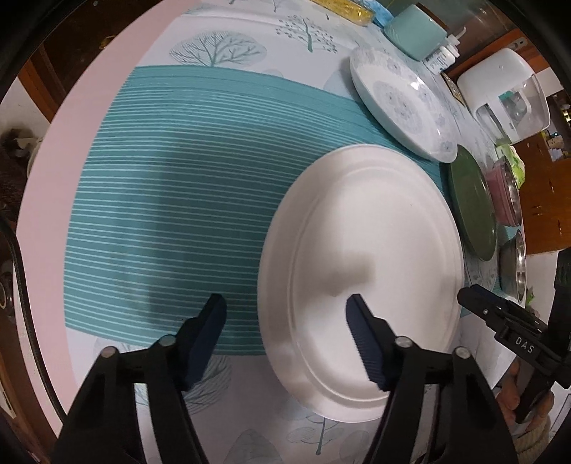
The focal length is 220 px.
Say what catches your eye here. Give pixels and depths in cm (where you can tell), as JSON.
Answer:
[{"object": "green plate", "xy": [473, 203]}, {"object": "teal canister", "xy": [415, 32]}, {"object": "large white plate", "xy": [360, 264], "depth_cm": 14.9}, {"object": "white appliance", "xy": [503, 96]}, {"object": "blue-patterned plate", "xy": [399, 100], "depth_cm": 20.5}]

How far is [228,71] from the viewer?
0.142m

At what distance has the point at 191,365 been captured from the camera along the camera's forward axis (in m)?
0.066

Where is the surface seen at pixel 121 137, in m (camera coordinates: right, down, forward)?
(-0.115, -0.073, 0.110)

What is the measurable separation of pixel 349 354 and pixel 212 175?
0.503ft

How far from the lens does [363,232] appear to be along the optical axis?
152 mm

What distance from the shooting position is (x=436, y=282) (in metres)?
0.178

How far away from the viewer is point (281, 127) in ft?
0.486

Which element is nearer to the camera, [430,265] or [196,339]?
[196,339]

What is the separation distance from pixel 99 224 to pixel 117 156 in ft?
0.157

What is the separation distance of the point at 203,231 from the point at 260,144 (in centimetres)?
7.1

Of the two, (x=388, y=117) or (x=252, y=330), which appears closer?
(x=252, y=330)

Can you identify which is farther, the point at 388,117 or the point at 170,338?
the point at 388,117

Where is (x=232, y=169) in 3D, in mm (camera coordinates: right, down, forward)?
(-33, -47, 133)

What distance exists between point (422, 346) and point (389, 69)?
0.334 m

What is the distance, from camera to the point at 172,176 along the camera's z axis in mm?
120

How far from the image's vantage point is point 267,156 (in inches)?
5.56

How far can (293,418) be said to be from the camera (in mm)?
120
